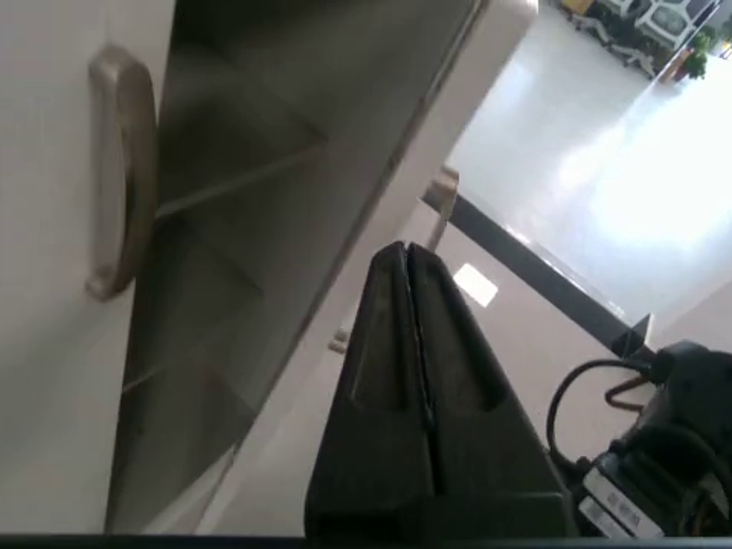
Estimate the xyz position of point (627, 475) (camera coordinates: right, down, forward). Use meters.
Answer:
(0.138, 0.106, 0.259)

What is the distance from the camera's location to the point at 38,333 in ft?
0.612

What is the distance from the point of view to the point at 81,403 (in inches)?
9.53

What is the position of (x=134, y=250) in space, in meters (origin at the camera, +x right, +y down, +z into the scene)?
(-0.085, -0.009, 0.184)

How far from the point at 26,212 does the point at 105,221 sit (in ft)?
0.091

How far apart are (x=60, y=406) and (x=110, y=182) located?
12.5 cm

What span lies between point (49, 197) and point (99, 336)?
86 mm

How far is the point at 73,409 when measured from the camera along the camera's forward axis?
0.781 ft

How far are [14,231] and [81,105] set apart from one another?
0.044 metres

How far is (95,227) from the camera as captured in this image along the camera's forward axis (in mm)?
180

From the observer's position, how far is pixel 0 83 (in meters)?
0.122

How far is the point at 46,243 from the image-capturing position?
6.47 inches

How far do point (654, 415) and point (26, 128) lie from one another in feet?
1.042

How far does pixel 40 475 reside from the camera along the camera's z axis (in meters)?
0.248

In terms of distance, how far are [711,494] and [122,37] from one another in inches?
13.15

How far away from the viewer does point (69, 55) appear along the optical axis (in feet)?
0.433

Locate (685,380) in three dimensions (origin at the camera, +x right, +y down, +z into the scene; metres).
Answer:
(0.176, 0.058, 0.271)

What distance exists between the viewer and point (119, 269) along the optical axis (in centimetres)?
18.7
